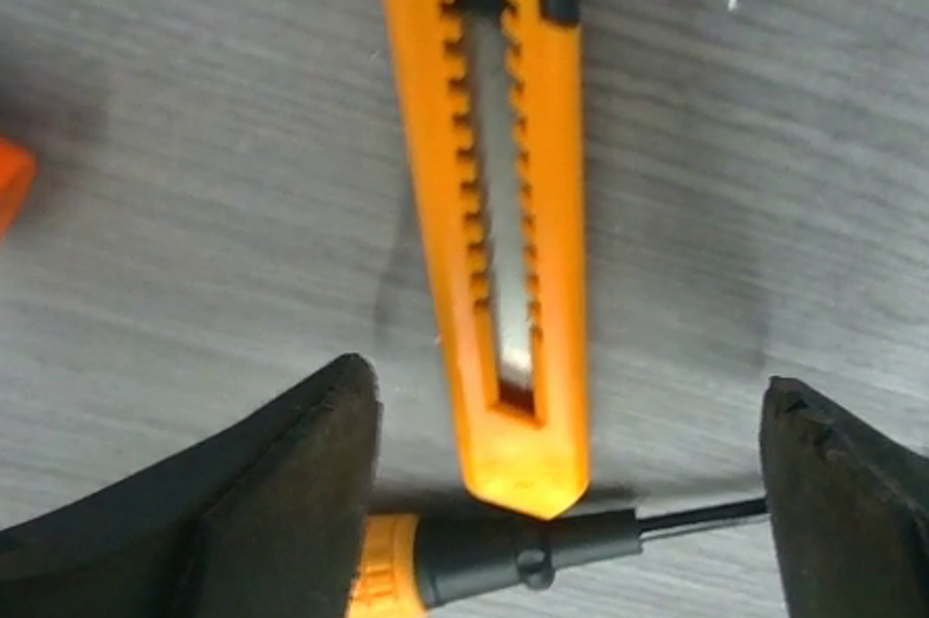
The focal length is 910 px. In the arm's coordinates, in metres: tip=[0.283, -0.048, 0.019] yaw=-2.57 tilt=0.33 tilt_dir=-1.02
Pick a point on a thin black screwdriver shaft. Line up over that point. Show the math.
Thin black screwdriver shaft: pixel (692, 520)
Where the gripper would land: (565, 392)
Error right in the picture ≈ 0.024 m
Error up in the picture ≈ -0.033 m
Picture right, in the arm's axes = (cos(yaw), sin(yaw)) = (cos(-2.57), sin(-2.57)) = (-0.841, -0.541)
Picture up, in the arm's axes = (-sin(yaw), cos(yaw)) = (0.541, -0.841)
Move = error right · picture right + error up · picture up = 0.024 · (-0.841, -0.541) + (-0.033) · (0.541, -0.841) = (-0.038, 0.015) m
Goal = tip + move = (0.283, -0.048) + (-0.038, 0.015) = (0.245, -0.033) m
Length of the move = √((-0.038)² + 0.015²) = 0.041 m
Already lined up (within 0.02 m)? 0.041 ≥ 0.02, so no
